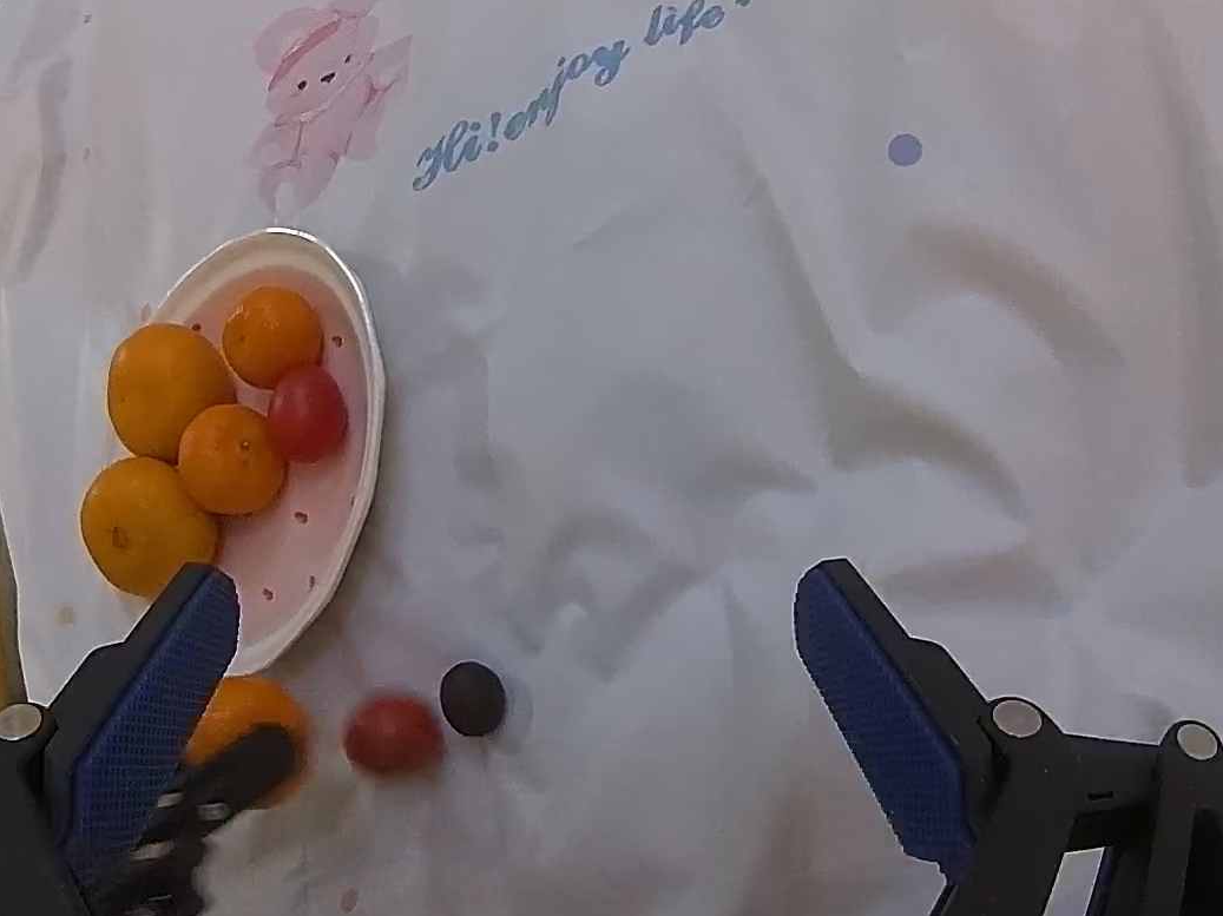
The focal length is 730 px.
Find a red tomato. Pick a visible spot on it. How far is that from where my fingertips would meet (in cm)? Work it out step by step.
Where the fingertips would meet: pixel (522, 567), depth ~ 12.9 cm
Red tomato: pixel (306, 406), depth ~ 26.5 cm
Ahead = object depth - fingertip depth = 26.5 - 12.9 = 13.6 cm
Right of the fingertips ~ -8.0 cm
Down from the fingertips ~ -2.2 cm
Straight-line distance = sqrt(ahead**2 + right**2 + down**2) = sqrt(13.6**2 + (-8.0)**2 + (-2.2)**2) = 15.9 cm
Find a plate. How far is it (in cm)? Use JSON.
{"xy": [285, 554], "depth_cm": 27.9}
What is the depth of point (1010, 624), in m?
0.140
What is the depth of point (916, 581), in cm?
15.4
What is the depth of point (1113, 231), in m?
0.140
